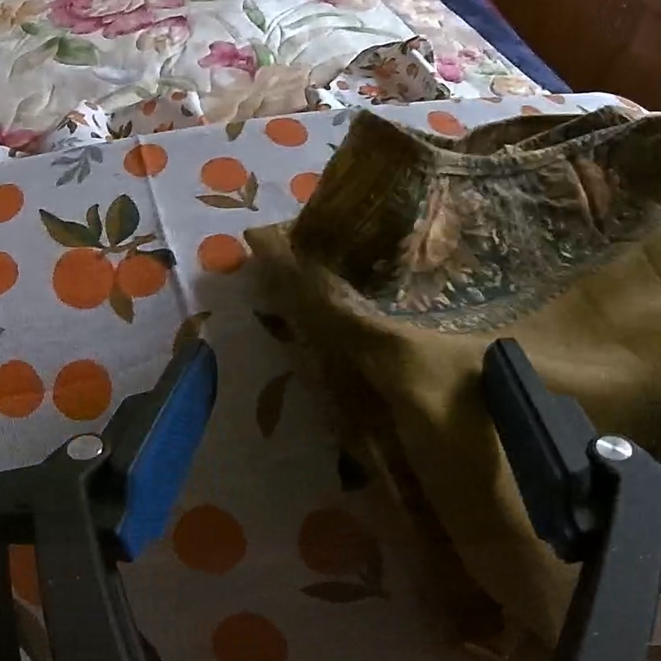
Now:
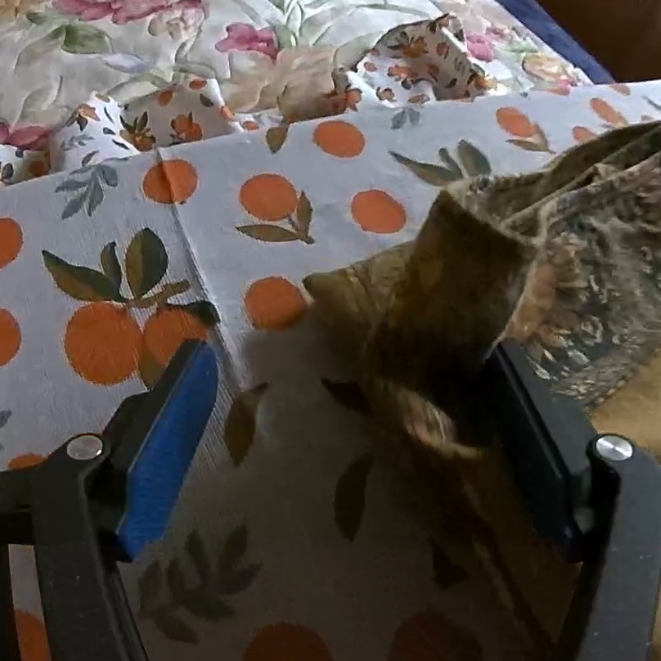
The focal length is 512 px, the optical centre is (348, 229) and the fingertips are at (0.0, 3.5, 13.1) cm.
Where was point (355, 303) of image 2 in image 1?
[281, 249]
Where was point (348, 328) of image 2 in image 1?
[274, 269]
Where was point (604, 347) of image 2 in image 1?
[501, 291]
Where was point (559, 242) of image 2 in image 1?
[464, 196]
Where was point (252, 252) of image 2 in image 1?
[207, 215]
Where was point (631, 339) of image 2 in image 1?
[526, 288]
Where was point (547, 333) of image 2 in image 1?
[452, 268]
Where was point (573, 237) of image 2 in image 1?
[477, 195]
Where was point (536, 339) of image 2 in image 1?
[441, 270]
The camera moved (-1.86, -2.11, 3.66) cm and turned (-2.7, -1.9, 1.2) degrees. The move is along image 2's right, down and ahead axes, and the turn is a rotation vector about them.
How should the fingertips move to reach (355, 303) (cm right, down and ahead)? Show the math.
In image 1: (281, 249)
Lens distortion: small
Corrected for the turn = (281, 249) rotated by (2.7, 1.9, -1.2) degrees = (298, 226)
Parallax in y = 226 - 303 = -77 px
Pixels from centre = 226 - 229 = -3 px
Depth = (focal length · move down - pixels from centre · move ahead) / parallax = (512 · (-2.11) - (-3) · 3.66) / (-77) = (-1080.32 - (-10.98)) / (-77) = -1069.34 / (-77) = 13.9 cm
Right of the camera = (x - centre x) · depth / focal length = (355 - 348) · 13.9 / 512 = 0.2 cm
Down from the camera = (y - centre y) · depth / focal length = (303 - 229) · 13.9 / 512 = 2.0 cm
From the fingertips = (right, down, depth) - fingertips = (0.2, 2.0, 13.9) - (0.0, 3.5, 13.1) = (0.2, -1.5, 0.8) cm
Between the fingers? maybe
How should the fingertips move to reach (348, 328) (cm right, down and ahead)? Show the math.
In image 1: (274, 269)
Lens distortion: small
Corrected for the turn = (274, 269) rotated by (2.7, 1.9, -1.2) degrees = (292, 246)
Parallax in y = 246 - 328 = -82 px
Pixels from centre = 246 - 229 = 17 px
Depth = (focal length · move down - pixels from centre · move ahead) / parallax = (512 · (-2.11) - 17 · 3.66) / (-82) = (-1080.32 - 62.22) / (-82) = -1142.54 / (-82) = 13.9 cm
Right of the camera = (x - centre x) · depth / focal length = (348 - 348) · 13.9 / 512 = 0.0 cm
Down from the camera = (y - centre y) · depth / focal length = (328 - 229) · 13.9 / 512 = 2.7 cm
From the fingertips = (right, down, depth) - fingertips = (0.0, 2.7, 13.9) - (0.0, 3.5, 13.1) = (0.0, -0.8, 0.8) cm
Between the fingers? maybe
